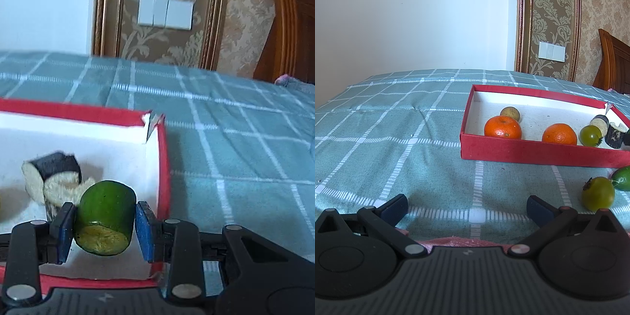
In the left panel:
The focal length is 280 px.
[request] the red box at [162, 162] or the surface at [124, 205] nearer to camera
[reply] The closer one is the surface at [124, 205].
[request] Less than 0.3 meters from the camera: is that where the surface at [101, 34] is? (Y/N)
[reply] N.
[request] Need to know the nearer one: the surface at [140, 128] or the surface at [270, 211].
[reply] the surface at [270, 211]
